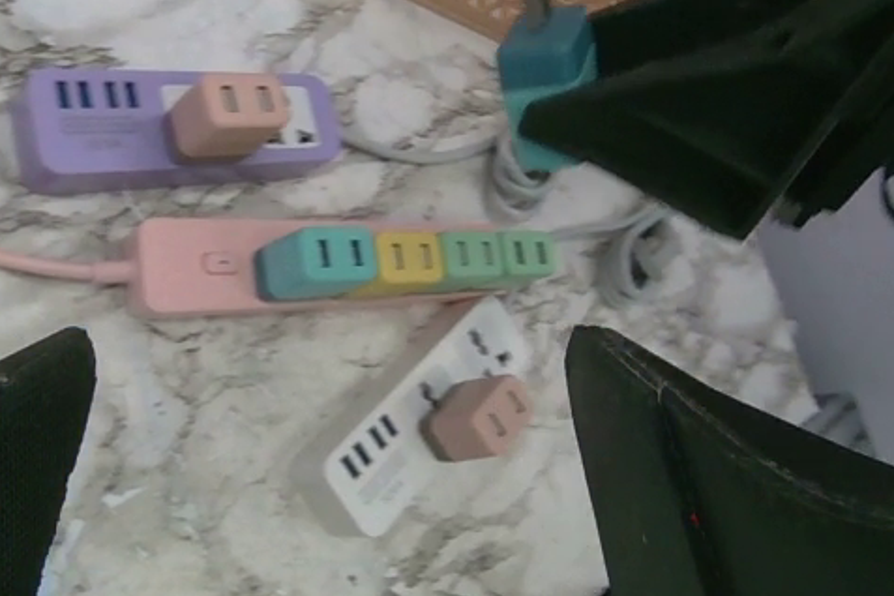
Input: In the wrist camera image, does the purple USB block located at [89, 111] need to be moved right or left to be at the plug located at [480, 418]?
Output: Right.
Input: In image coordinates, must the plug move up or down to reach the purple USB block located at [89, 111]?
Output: Up.
